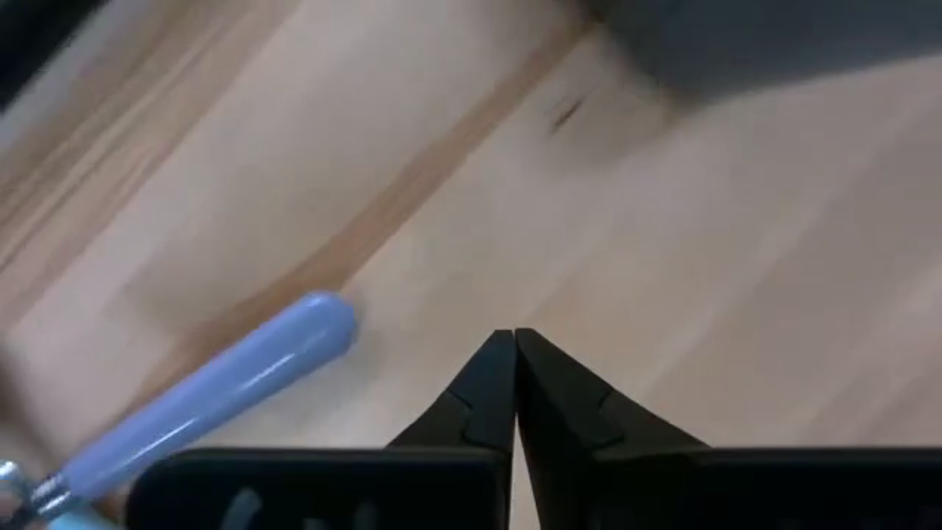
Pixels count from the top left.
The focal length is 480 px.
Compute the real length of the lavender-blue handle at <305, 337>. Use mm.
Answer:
Estimated 82 millimeters.
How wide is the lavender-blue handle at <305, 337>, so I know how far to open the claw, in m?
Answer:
The lavender-blue handle at <305, 337>: about 0.014 meters.
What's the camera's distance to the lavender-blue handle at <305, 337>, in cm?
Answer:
It's roughly 11.7 centimeters from the lens.
